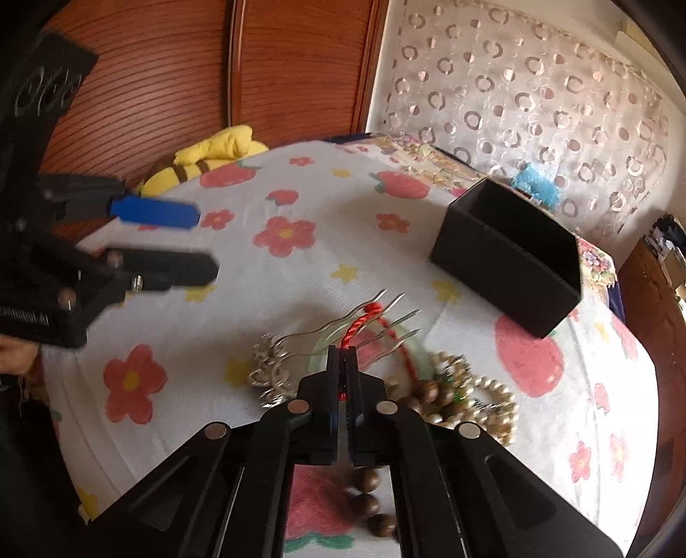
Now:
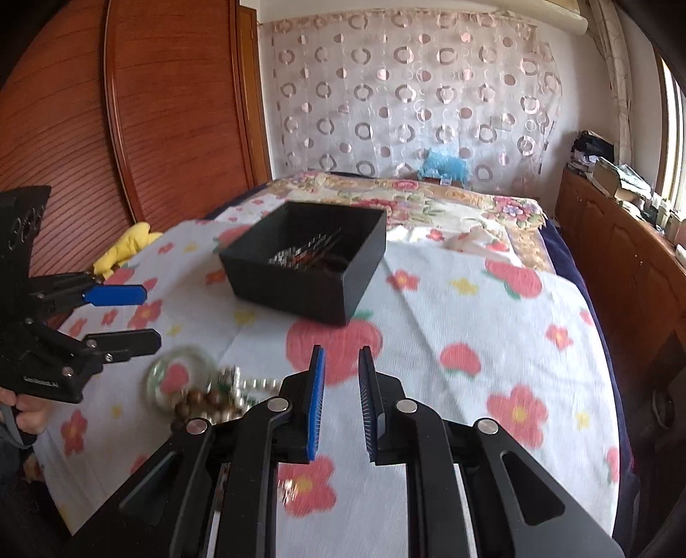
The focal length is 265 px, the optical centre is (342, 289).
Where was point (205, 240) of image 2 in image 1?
[359, 172]
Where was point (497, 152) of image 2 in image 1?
[589, 195]
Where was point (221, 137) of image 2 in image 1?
[341, 73]
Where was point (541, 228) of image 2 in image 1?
[609, 287]
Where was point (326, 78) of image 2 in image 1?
[451, 56]
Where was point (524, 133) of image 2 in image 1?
[619, 189]
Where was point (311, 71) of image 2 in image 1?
[438, 43]
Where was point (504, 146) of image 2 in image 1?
[597, 192]
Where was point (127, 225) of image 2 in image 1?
[219, 125]
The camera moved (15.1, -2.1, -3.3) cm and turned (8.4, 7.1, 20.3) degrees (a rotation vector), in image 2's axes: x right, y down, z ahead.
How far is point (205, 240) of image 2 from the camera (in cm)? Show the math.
Same point in image 1: (359, 172)
Lens distortion: too large to triangulate
Estimated depth ≈ 37.6 cm
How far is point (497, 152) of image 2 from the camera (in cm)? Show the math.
Same point in image 1: (589, 195)
Lens distortion: too large to triangulate
Estimated depth ≈ 149.2 cm
